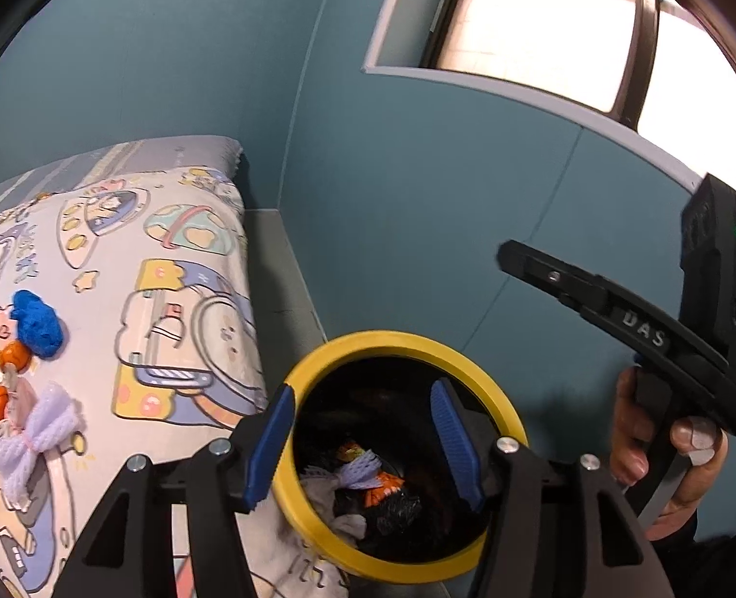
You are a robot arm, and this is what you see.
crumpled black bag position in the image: (394, 511)
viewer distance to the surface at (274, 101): 49.6 in
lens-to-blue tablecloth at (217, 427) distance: blue tablecloth not visible
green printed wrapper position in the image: can't see any green printed wrapper
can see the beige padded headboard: no
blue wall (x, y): (411, 203)
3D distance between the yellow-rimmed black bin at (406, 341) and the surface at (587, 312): 10.1 in
